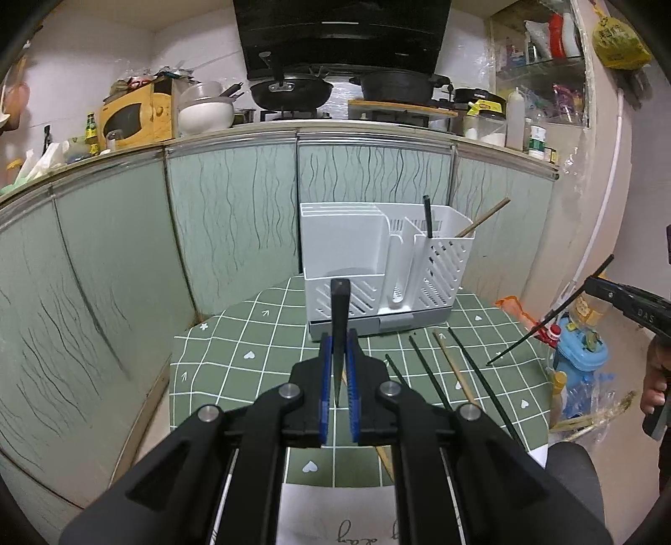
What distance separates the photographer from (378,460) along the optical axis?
0.730ft

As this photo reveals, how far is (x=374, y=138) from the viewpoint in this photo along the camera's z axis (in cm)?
62.9

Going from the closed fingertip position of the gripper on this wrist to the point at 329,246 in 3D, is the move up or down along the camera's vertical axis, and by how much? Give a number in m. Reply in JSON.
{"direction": "up", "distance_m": 0.076}

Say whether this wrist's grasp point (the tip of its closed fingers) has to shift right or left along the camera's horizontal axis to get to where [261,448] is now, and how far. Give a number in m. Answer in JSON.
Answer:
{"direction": "left", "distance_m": 0.019}

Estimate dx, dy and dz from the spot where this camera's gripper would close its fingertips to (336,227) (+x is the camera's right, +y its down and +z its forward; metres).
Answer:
(0.001, -0.099, 0.185)

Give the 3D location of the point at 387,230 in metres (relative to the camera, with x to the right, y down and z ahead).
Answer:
(0.064, -0.060, 0.311)

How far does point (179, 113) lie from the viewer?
22.86 inches

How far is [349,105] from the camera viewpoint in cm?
74.8

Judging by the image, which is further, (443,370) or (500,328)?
(500,328)

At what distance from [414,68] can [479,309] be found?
111.0 centimetres

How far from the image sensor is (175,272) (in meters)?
0.807

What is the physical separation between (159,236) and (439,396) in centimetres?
86.9

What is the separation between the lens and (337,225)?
0.315 m

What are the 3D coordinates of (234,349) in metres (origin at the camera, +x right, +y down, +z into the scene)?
(-0.150, 0.103, 0.352)

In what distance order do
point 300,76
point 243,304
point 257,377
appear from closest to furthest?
point 257,377, point 243,304, point 300,76

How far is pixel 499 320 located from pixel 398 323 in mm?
229

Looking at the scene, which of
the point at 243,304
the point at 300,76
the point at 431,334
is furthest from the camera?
the point at 300,76

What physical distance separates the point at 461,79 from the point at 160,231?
1.506 m

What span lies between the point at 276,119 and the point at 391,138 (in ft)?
1.701

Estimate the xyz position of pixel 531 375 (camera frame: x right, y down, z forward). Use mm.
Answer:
(312, 153, 302)

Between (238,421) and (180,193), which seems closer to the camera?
(238,421)

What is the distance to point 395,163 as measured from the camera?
662mm

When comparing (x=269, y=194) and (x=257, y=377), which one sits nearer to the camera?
(x=257, y=377)

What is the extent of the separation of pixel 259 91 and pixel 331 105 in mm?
450

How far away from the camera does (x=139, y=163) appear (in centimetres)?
53.0

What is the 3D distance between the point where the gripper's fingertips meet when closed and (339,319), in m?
0.031

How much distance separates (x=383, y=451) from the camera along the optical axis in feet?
0.755
